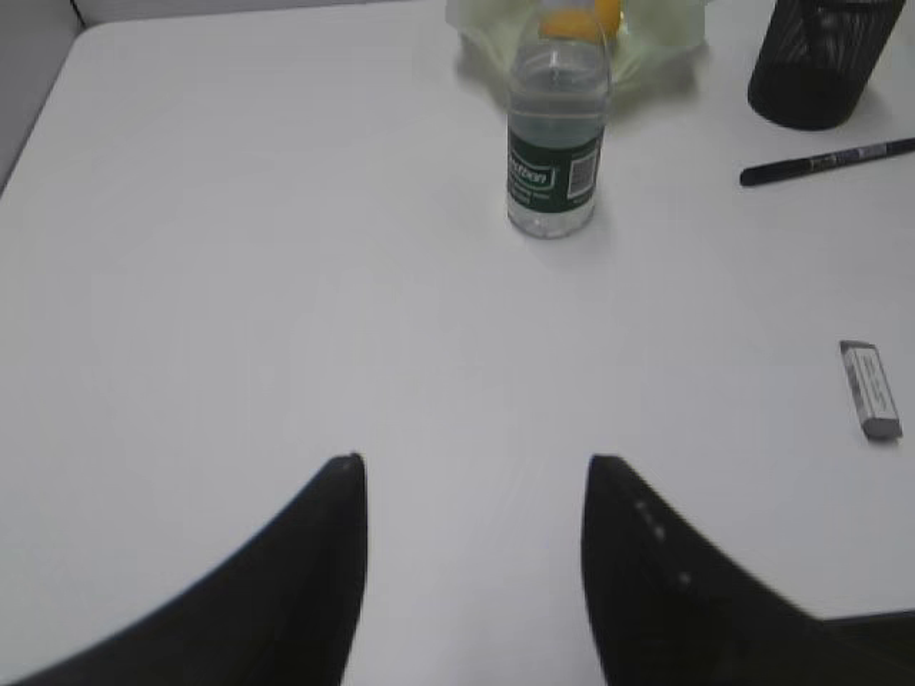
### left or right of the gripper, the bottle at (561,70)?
right

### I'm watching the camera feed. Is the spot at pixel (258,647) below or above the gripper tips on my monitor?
below

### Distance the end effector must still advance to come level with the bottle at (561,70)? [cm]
30.1 centimetres

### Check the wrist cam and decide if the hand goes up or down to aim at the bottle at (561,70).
up

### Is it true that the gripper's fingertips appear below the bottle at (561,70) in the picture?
yes

